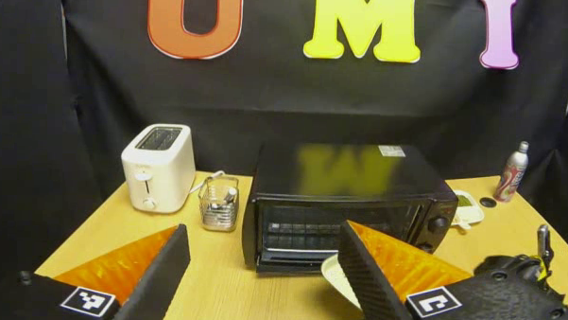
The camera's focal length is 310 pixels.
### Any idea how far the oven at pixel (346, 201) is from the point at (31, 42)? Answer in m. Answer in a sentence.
Measured point to point, the oven at pixel (346, 201) and the point at (31, 42) are 0.797 m apart.

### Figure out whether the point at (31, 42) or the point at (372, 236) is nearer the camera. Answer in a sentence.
Depth-wise, of the point at (372, 236) and the point at (31, 42), the nearer is the point at (372, 236).

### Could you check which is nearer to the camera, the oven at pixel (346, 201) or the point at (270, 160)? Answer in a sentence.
Checking the oven at pixel (346, 201) against the point at (270, 160), the one with less depth is the oven at pixel (346, 201).

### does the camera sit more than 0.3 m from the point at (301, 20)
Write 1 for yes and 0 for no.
1

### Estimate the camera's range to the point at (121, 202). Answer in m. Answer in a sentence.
The estimated depth of the point at (121, 202) from the camera is 0.612 m.

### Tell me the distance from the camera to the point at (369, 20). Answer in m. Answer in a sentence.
The point at (369, 20) appears at a camera distance of 0.685 m.

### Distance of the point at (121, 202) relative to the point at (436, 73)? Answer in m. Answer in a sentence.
The real-world distance between the point at (436, 73) and the point at (121, 202) is approximately 0.892 m.

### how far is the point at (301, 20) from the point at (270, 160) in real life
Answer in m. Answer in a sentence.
The actual distance between the point at (270, 160) and the point at (301, 20) is close to 0.437 m.

